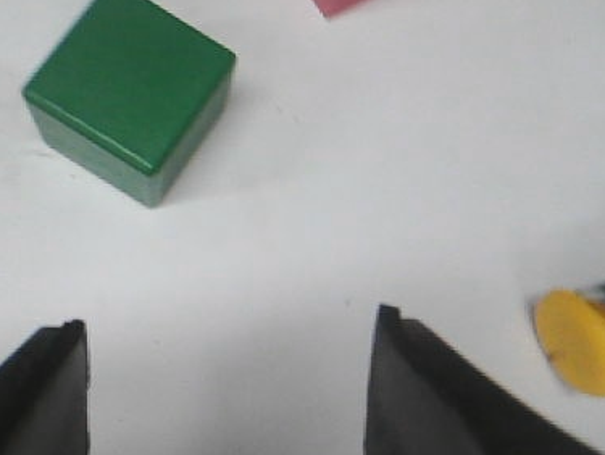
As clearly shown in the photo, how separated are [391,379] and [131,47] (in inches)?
6.15

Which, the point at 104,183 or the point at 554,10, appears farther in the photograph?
the point at 554,10

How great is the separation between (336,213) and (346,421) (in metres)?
0.072

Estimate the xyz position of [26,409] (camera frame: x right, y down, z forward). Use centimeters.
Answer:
(-3.2, 2.1, 9.0)

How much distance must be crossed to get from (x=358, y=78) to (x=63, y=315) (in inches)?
5.46

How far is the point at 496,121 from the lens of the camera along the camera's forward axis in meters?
0.305

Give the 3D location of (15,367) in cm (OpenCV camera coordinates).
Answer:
(-3.7, 1.8, 10.1)

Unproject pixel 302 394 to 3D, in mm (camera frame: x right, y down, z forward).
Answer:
(0, 57, 273)

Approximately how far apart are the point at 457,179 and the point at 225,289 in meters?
0.095

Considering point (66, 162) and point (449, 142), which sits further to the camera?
point (449, 142)

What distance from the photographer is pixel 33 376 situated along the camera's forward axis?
9.9 cm

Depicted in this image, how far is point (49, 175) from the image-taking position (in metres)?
0.272

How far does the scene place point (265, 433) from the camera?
268 mm

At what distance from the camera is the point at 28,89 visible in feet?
0.750

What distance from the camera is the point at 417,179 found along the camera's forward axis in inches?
11.64

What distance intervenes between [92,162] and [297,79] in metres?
0.086

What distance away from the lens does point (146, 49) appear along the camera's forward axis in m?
0.235

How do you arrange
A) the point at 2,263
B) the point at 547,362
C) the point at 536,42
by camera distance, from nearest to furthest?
1. the point at 2,263
2. the point at 547,362
3. the point at 536,42

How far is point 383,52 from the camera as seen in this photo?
30.4 cm

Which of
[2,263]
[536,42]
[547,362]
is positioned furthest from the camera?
[536,42]

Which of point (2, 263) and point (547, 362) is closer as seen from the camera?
point (2, 263)

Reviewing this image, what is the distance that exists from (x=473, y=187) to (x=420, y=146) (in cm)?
2.5

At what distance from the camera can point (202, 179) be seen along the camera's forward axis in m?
0.282
